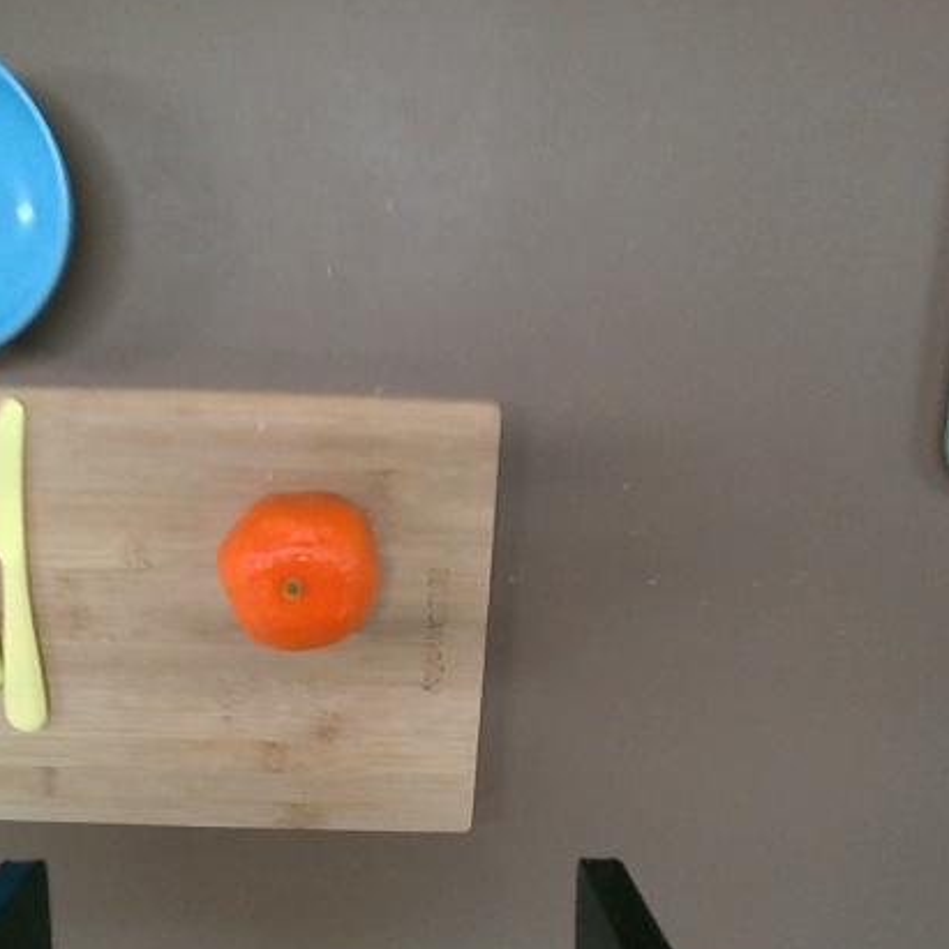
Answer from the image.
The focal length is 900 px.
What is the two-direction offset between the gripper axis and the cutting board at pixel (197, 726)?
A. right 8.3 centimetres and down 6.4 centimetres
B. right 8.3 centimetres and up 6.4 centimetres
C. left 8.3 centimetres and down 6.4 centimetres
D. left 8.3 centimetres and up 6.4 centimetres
C.
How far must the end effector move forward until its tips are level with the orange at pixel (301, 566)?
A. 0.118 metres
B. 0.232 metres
B.
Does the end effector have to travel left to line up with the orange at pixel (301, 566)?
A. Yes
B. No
A.
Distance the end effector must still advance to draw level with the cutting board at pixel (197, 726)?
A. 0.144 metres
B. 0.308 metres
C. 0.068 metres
B.
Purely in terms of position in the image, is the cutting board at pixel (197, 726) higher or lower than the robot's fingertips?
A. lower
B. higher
B.
